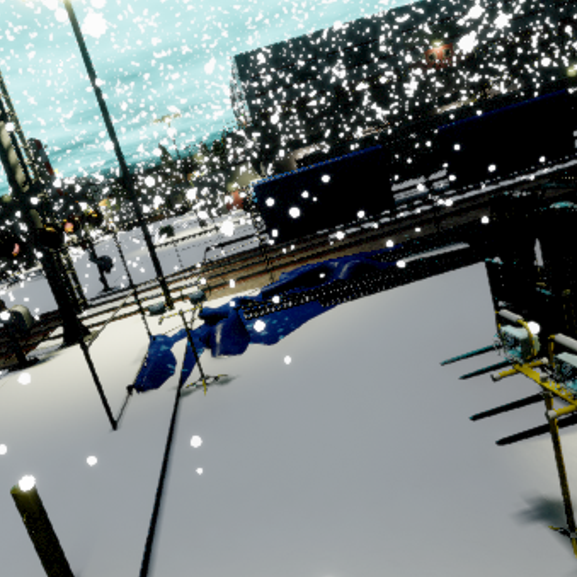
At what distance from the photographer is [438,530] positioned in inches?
190

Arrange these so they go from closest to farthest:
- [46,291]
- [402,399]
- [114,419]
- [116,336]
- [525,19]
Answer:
[402,399] < [114,419] < [116,336] < [46,291] < [525,19]

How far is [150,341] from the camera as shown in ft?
43.9

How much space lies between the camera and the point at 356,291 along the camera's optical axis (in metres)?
13.1

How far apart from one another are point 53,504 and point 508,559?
17.7 ft

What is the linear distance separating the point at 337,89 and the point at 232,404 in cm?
5310

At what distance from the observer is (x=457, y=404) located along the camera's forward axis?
271 inches

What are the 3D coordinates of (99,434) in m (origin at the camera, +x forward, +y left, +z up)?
(8.65, 3.08, -2.39)

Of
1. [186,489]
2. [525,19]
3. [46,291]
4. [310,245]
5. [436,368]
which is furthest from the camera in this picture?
[525,19]

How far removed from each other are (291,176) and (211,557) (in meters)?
12.3

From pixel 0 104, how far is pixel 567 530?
52.3 ft

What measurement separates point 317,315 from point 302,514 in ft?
22.7

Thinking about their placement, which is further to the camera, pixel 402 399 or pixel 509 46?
pixel 509 46

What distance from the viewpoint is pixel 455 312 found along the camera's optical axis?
400 inches

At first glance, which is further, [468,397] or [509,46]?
[509,46]

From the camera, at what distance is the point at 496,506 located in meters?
4.92

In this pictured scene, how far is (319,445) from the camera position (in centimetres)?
679

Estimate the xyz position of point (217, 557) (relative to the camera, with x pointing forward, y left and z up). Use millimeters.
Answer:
(5215, 705, -2626)

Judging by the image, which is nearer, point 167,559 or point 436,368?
point 167,559

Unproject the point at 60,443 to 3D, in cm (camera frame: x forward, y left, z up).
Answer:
(876, 378, -257)

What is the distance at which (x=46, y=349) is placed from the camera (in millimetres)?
16432

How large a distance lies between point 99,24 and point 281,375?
24.5 ft

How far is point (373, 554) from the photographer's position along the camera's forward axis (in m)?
4.72
